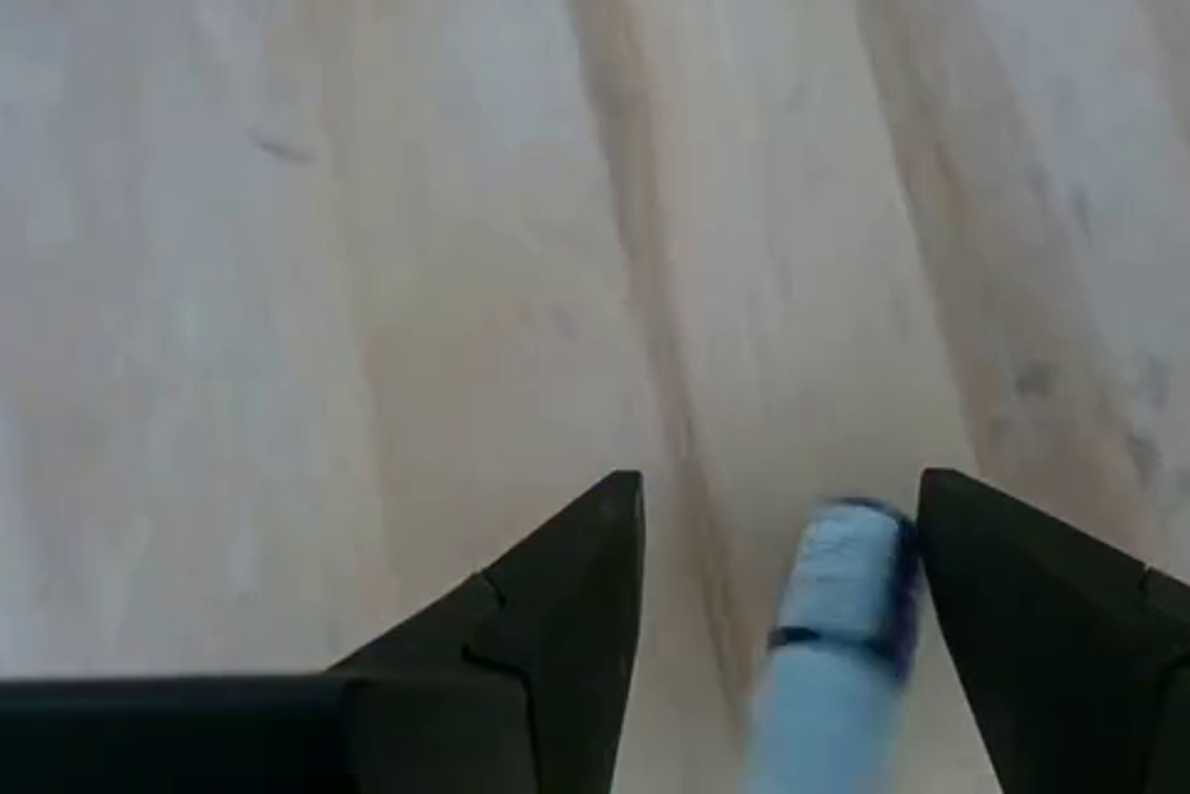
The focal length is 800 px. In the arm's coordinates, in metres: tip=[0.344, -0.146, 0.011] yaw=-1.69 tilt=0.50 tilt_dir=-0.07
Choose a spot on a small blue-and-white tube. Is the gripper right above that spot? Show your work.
Small blue-and-white tube: at (834, 622)
Where the gripper would land: (771, 494)
Error right in the picture ≈ 0.007 m
Error up in the picture ≈ -0.016 m
Picture right, in the arm's axes = (cos(yaw), sin(yaw)) = (cos(-1.69), sin(-1.69)) = (-0.119, -0.993)
Picture up, in the arm's axes = (-sin(yaw), cos(yaw)) = (0.993, -0.119)
Move = error right × picture right + error up × picture up = 0.007 × (-0.119, -0.993) + (-0.016) × (0.993, -0.119) = (-0.017, -0.005) m
Target = tip + move = (0.344, -0.146) + (-0.017, -0.005) = (0.327, -0.151) m
Length of the move = √((-0.017)² + (-0.005)²) = 0.018 m
Lined up (within 0.02 m)? 0.018 < 0.02, so yes
